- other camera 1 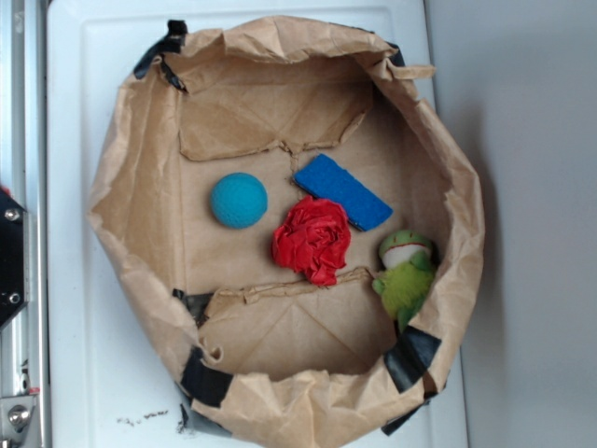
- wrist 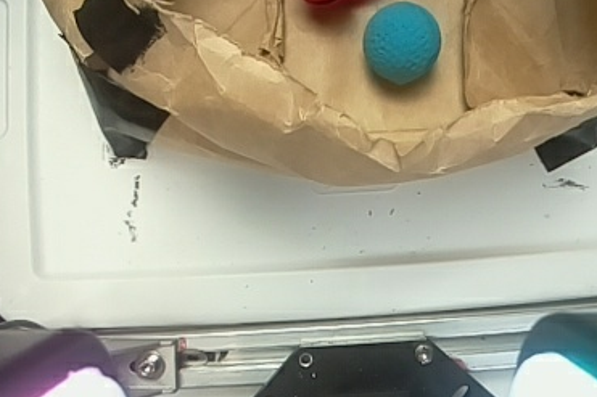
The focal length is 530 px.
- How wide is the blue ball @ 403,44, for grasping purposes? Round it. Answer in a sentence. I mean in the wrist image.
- Side to side, the width of the blue ball @ 403,44 is about 4 cm.
